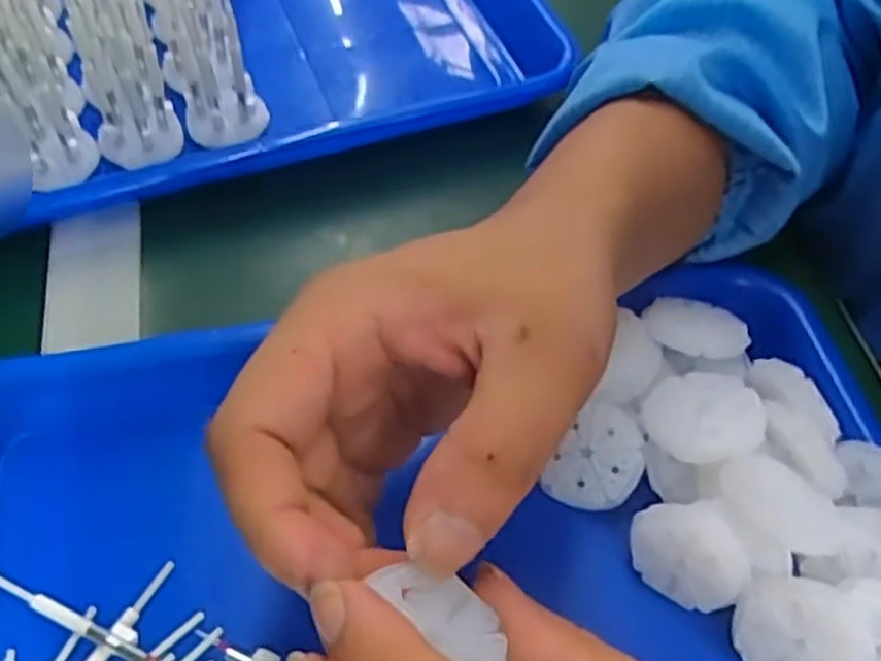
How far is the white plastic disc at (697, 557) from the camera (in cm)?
25.9
